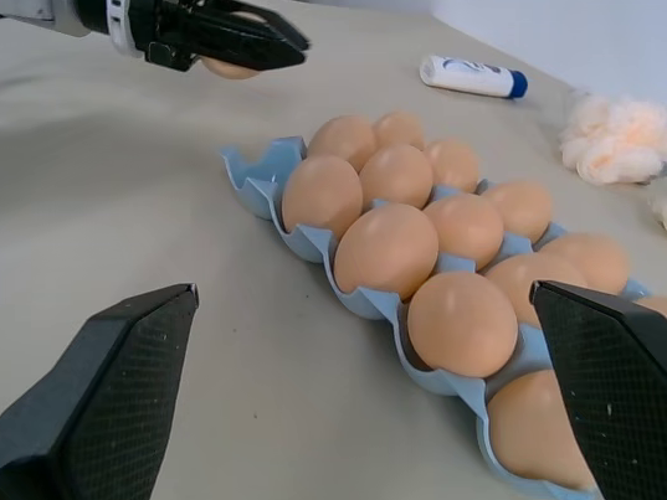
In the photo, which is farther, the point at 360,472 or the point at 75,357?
the point at 360,472

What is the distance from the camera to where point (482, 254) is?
0.785ft

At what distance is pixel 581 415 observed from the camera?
0.273 ft

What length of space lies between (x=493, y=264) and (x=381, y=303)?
74 mm

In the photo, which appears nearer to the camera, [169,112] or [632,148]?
[169,112]

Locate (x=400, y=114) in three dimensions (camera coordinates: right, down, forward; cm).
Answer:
(4.6, -9.3, 33.8)

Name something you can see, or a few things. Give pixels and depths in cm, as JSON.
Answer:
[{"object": "carton", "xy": [263, 169], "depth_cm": 29.1}]

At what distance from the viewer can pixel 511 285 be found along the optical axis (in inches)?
8.62

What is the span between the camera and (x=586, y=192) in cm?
42.5

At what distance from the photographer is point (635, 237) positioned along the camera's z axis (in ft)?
1.225

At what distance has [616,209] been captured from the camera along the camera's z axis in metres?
0.411

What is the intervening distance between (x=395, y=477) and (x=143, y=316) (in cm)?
13.0

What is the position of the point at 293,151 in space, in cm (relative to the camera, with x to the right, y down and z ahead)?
(-2.4, -5.9, 29.7)

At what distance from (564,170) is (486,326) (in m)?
0.336

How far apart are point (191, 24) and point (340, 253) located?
0.181m

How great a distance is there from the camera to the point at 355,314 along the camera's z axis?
0.241 metres

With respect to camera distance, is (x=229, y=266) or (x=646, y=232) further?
(x=646, y=232)

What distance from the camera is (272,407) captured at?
0.187 m
